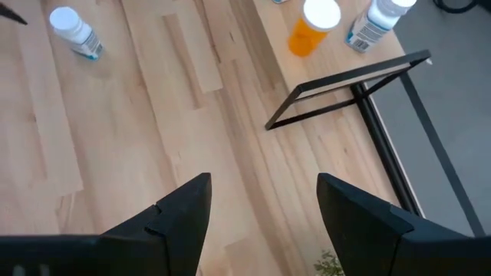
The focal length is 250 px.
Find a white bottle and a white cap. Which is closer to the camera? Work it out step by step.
White bottle: pixel (72, 29), depth ≈ 37.3 cm
White cap: pixel (321, 11), depth ≈ 28.2 cm
Depths: 28.2 < 37.3
Answer: white cap
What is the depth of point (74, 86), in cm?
43.1
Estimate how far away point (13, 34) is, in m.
0.433
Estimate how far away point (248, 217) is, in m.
0.430
